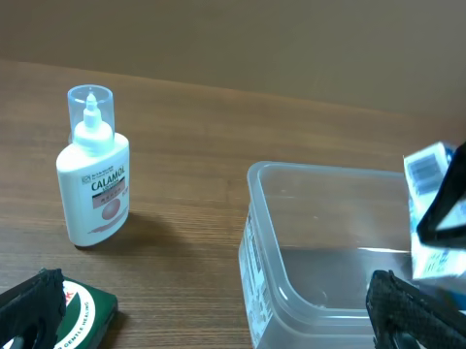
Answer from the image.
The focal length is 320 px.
> Gripper vs the green box seen at x=86, y=310 in the camera picture: move up or move down to point straight at it?
down
> How far forward, along the gripper's axis, is the green box seen at x=86, y=310 from the tips of the jaws in mm? No need to be exact. Write numbers in words.
seventy-eight millimetres
> To center the gripper on the green box seen at x=86, y=310, go left or right?
left
